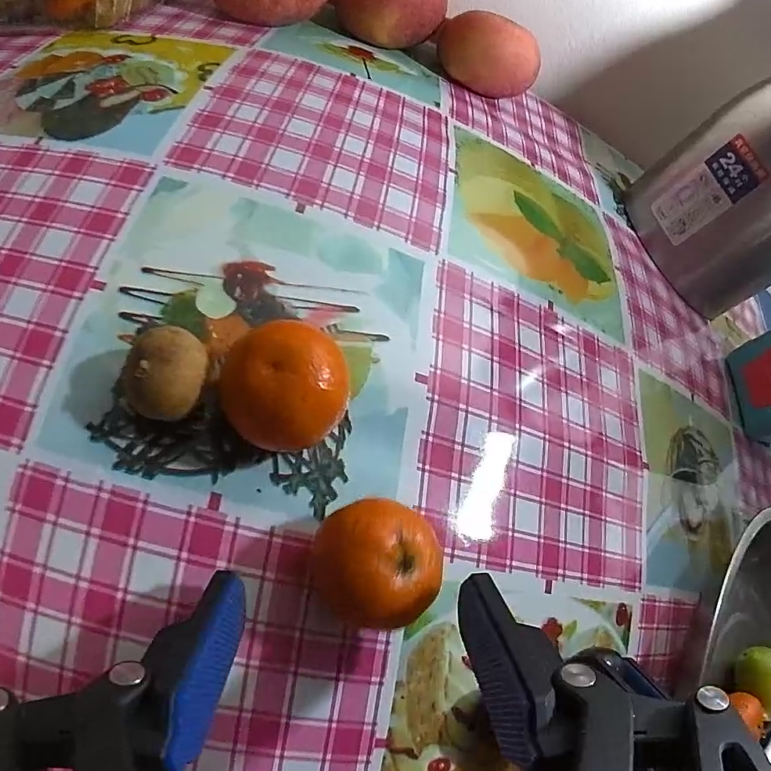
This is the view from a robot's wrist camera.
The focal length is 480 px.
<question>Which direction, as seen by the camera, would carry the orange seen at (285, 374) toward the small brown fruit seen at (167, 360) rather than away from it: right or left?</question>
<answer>left</answer>
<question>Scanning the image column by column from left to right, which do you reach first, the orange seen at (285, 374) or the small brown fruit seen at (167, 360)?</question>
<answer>the small brown fruit</answer>
